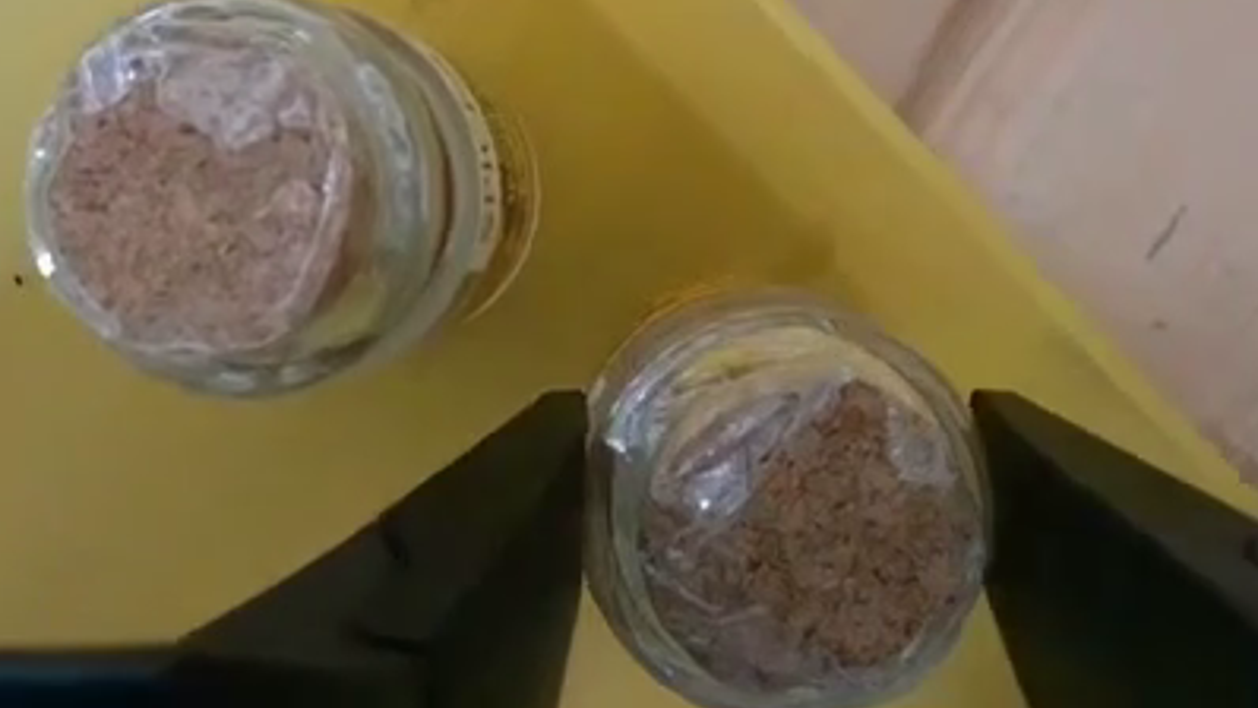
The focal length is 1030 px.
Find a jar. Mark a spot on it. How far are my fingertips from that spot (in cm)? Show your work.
Where the fingertips would meet: at (786, 432), depth ≈ 11.0 cm
Jar: at (279, 194), depth ≈ 8.7 cm
Forward = object depth - fingertip depth = 8.7 - 11.0 = -2.3 cm
Right of the fingertips ≈ -4.5 cm
Down from the fingertips ≈ -2.4 cm
Straight-line distance = √(forward² + right² + down²) = √((-2.3)² + (-4.5)² + (-2.4)²) = 5.6 cm
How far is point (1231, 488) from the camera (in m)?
0.147
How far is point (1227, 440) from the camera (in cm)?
14.7
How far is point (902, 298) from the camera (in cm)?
14.7
